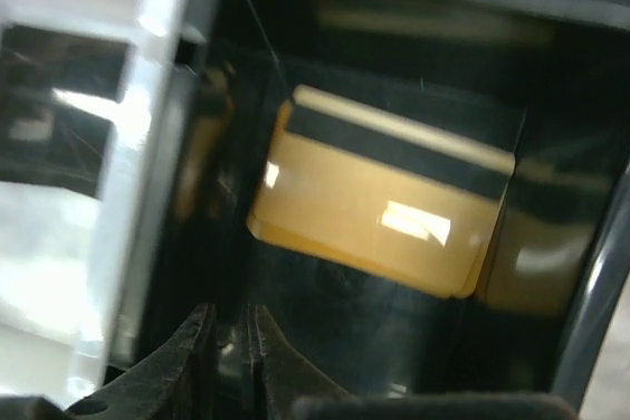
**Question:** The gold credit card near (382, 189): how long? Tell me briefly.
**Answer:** Judging from the image, the gold credit card near (382, 189) is about 8.9cm long.

